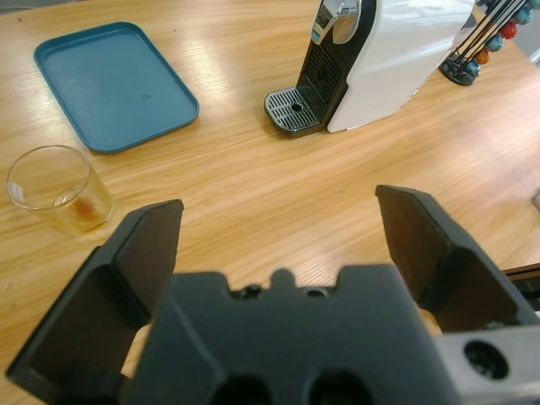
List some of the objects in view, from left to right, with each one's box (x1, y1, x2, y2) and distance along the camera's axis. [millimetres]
clear glass cup: [7, 145, 114, 233]; 307 mm
blue tray: [35, 22, 199, 153]; 381 mm
white coffee machine: [265, 0, 474, 137]; 310 mm

